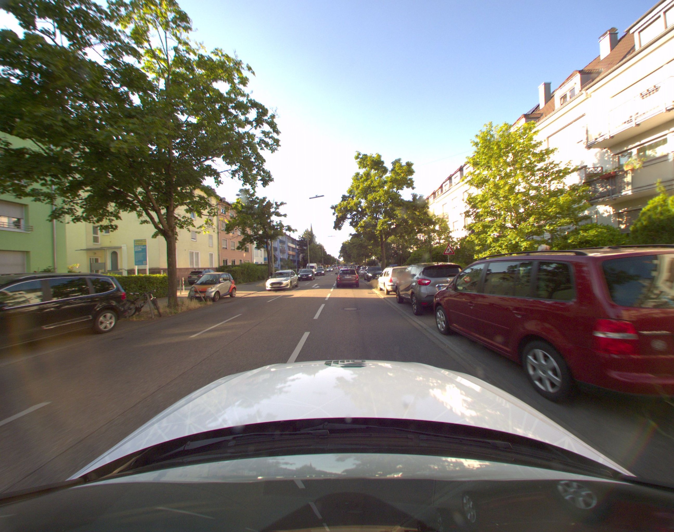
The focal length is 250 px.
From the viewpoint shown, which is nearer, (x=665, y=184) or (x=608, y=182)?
(x=665, y=184)

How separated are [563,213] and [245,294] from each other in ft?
60.6

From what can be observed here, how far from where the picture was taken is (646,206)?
9384mm

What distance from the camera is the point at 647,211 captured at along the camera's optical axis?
9279 millimetres

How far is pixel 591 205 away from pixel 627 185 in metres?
1.74

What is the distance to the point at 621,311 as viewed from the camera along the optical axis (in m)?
2.23

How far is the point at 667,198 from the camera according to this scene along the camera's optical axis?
888cm

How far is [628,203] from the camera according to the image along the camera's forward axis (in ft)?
40.9

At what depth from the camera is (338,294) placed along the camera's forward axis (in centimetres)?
1428

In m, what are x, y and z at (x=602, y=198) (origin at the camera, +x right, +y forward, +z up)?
(12.98, 12.58, 3.23)

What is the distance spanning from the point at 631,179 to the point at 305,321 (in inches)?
615

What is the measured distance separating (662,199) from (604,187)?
12.7ft

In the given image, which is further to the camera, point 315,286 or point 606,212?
point 315,286

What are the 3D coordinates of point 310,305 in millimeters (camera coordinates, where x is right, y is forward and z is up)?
(-1244, 10199, -1636)

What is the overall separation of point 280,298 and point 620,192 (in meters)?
17.2

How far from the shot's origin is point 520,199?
1160 centimetres

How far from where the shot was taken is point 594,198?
42.5 ft

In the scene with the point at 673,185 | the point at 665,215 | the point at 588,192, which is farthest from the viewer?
the point at 588,192

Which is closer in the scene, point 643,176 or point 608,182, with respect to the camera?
point 643,176

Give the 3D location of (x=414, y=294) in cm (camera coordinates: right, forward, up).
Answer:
(223, 776, -93)

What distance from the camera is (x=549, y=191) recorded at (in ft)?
39.9

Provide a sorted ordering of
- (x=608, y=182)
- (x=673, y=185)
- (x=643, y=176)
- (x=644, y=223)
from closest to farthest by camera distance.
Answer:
(x=644, y=223)
(x=673, y=185)
(x=643, y=176)
(x=608, y=182)

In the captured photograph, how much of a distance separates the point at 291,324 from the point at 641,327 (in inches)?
242
